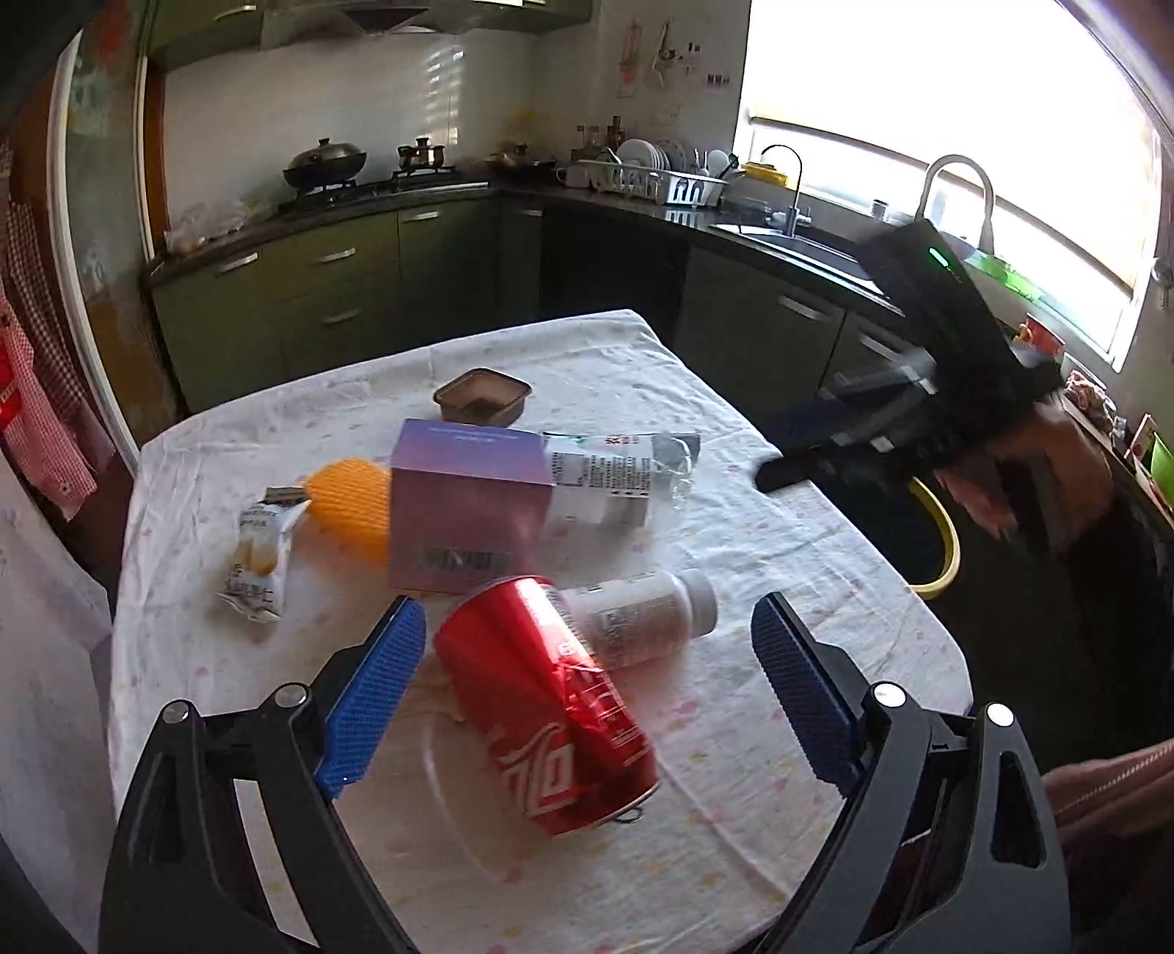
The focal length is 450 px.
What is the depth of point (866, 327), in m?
0.679
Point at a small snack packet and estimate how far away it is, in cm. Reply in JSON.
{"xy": [254, 588], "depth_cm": 22.0}
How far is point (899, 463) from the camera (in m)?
0.148
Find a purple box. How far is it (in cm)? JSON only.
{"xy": [470, 492], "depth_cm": 20.1}
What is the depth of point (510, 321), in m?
1.667
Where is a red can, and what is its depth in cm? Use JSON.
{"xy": [572, 756], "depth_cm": 14.0}
